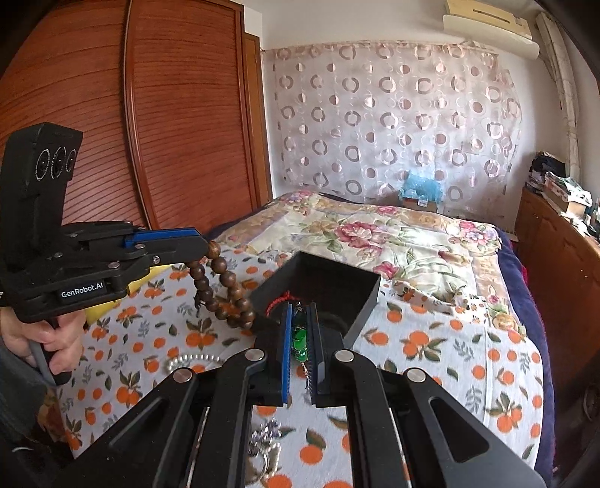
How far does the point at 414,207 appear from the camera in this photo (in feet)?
5.335

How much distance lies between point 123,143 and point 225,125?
0.585m

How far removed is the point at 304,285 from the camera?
34.7 cm

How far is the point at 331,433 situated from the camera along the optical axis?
0.173 m

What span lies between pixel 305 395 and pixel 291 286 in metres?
0.166

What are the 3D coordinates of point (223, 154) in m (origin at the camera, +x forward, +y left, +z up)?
(1.120, 0.406, 0.532)

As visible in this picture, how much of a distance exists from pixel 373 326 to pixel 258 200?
132.6 cm

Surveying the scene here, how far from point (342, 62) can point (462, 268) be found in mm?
1882

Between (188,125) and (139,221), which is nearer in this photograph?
(139,221)

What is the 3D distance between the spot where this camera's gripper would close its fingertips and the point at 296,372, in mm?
146

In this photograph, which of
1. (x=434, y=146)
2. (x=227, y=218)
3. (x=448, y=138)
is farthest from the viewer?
(x=434, y=146)

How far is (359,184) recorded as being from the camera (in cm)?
202.5

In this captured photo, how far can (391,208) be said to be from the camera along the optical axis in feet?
4.272

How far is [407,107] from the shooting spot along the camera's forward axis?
1466 mm

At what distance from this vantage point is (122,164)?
664mm

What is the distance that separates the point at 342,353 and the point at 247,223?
43.72 inches

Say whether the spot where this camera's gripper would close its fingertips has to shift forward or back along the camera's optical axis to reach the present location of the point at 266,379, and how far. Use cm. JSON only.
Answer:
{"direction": "back", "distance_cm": 5.8}

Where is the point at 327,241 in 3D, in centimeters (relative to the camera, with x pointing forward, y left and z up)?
(106.2, -13.2, 5.6)

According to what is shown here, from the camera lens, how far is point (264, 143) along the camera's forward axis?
2.171 metres

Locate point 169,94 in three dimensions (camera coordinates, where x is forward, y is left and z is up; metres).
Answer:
(0.710, 0.566, 0.695)

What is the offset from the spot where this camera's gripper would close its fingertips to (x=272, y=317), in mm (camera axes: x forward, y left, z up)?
(170, 37, -48)

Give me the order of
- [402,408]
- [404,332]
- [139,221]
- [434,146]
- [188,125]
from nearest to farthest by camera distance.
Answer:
[402,408] → [404,332] → [139,221] → [188,125] → [434,146]

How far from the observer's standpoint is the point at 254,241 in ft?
3.305

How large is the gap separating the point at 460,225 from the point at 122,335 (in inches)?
58.47

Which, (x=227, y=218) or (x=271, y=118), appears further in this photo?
(x=271, y=118)

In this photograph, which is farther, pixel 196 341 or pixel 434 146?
pixel 434 146

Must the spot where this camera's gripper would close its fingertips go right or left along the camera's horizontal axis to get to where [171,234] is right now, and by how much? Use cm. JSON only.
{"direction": "left", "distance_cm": 9.3}
